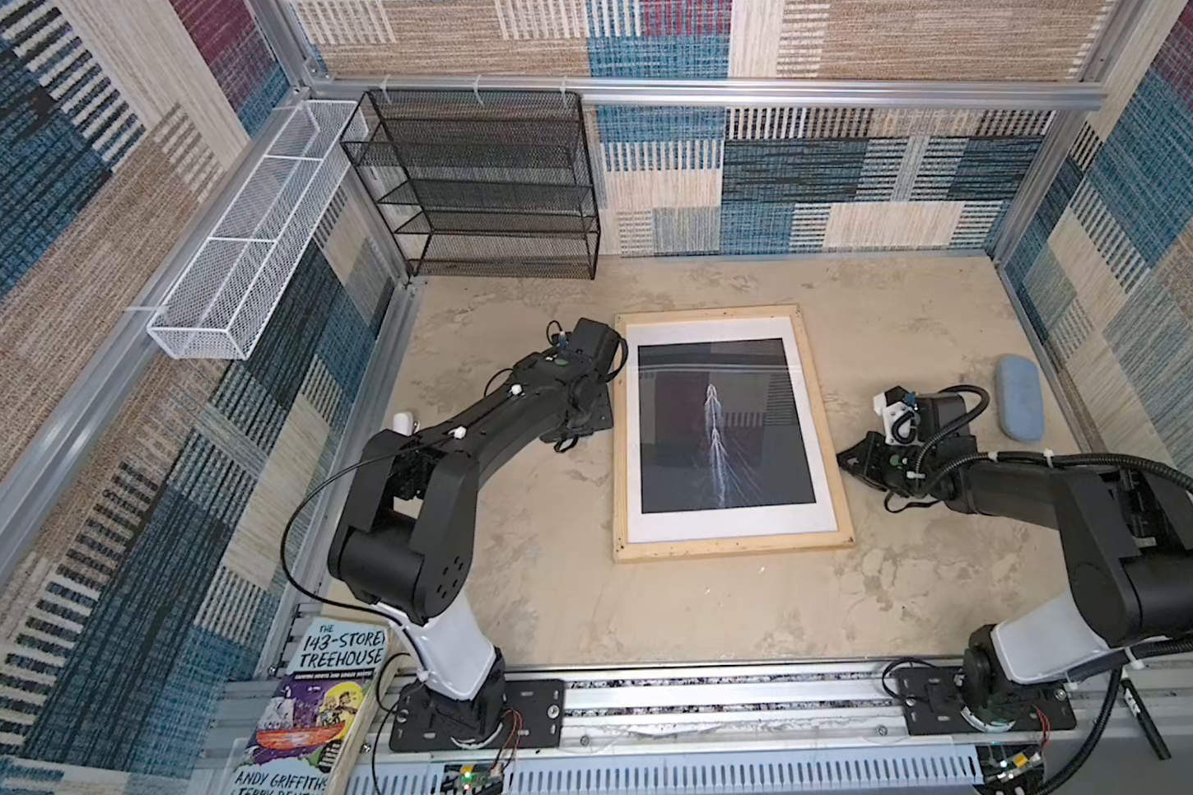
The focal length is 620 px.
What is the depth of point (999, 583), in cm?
84.8
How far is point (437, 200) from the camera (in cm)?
115.0
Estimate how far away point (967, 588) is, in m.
0.85
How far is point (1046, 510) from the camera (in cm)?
56.5
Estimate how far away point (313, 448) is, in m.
0.96
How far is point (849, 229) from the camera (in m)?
1.24
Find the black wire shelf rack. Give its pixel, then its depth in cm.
(469, 183), 112.8 cm
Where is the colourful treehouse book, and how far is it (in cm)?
(333, 675), 75.9 cm
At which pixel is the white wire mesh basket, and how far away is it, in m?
(224, 305), 0.715 m
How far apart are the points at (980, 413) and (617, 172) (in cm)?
71.1
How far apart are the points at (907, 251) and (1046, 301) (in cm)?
26.8
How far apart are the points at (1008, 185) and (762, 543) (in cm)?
80.7
